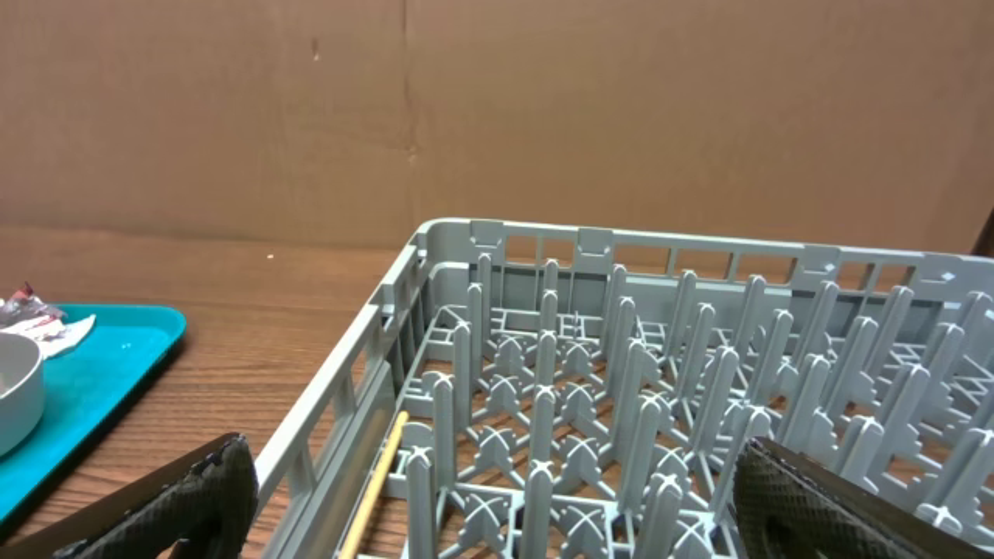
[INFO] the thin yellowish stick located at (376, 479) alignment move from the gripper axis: left 0.067 metres / down 0.152 metres
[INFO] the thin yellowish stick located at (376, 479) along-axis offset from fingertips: 0.140 metres
